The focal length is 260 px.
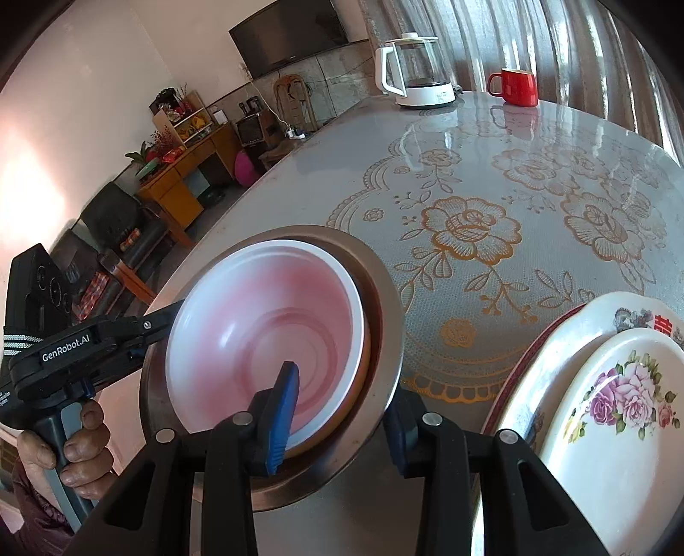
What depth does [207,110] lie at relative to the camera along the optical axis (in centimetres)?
212.2

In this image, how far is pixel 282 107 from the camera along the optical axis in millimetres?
1793

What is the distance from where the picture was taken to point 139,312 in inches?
73.51

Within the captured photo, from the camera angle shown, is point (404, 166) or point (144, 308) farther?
point (144, 308)

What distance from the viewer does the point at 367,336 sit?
0.107 m

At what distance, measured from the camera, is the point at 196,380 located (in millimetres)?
127

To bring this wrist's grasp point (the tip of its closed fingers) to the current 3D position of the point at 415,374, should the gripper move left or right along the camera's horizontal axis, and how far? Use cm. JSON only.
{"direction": "right", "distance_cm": 4.5}

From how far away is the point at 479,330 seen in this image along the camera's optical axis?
146 millimetres

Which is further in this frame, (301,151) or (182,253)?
(182,253)

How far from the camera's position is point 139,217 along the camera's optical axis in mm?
1917

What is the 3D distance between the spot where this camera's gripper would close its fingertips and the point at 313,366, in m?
0.014

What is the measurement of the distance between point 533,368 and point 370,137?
0.419 metres

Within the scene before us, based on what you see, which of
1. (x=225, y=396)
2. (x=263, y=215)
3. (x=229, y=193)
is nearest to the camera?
(x=225, y=396)

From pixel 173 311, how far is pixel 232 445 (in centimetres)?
12.0

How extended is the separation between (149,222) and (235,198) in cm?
91.2

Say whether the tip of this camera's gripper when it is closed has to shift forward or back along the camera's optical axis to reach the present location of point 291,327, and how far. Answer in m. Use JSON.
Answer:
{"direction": "forward", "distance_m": 0.020}

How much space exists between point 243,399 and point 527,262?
0.715 feet

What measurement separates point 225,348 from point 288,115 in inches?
92.80

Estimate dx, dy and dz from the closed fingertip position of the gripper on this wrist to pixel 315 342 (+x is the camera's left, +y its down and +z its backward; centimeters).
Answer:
(1.2, -1.3, -1.1)

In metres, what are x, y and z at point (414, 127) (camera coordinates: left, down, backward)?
(-0.133, -0.290, -0.363)

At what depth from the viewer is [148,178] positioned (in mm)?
1883

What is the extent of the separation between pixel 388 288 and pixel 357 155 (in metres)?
0.306

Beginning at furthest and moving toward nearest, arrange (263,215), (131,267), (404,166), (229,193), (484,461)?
(229,193) > (131,267) > (263,215) > (404,166) > (484,461)

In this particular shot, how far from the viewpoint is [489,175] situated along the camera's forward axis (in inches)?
9.13

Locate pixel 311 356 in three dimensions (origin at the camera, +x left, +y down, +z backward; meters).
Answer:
(0.013, 0.031, -0.138)

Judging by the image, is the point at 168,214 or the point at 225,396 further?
the point at 168,214

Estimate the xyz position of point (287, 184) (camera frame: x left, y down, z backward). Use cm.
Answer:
(7.1, -16.7, -35.4)
